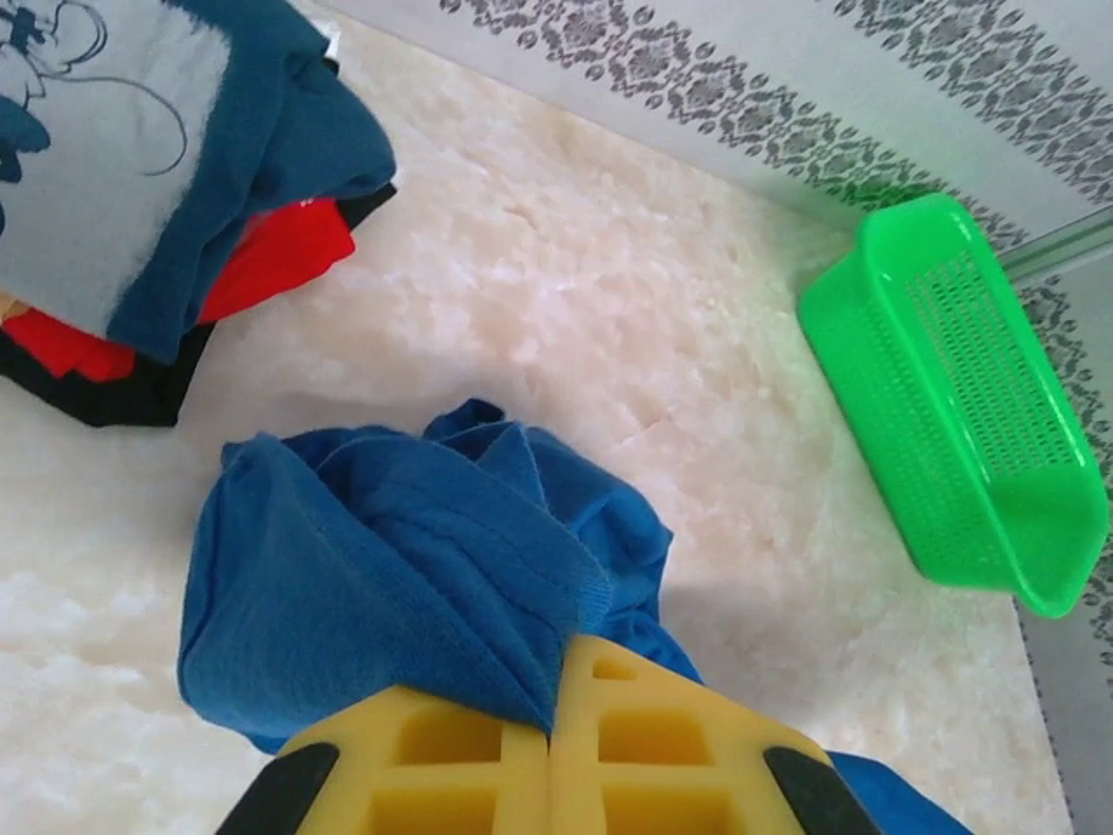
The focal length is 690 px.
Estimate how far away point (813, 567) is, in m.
0.551
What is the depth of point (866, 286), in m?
0.562
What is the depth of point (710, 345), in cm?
56.0
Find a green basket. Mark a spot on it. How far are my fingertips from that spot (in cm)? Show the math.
Where the fingertips would meet: at (550, 673), depth ≈ 9.4 cm
Green basket: at (941, 470), depth ≈ 56.2 cm
Forward = object depth - fingertip depth = 56.2 - 9.4 = 46.8 cm
Right of the fingertips ≈ 32.8 cm
Down from the fingertips ≈ 0.5 cm
Distance = sqrt(forward^2 + right^2 + down^2) = sqrt(46.8^2 + 32.8^2 + 0.5^2) = 57.2 cm
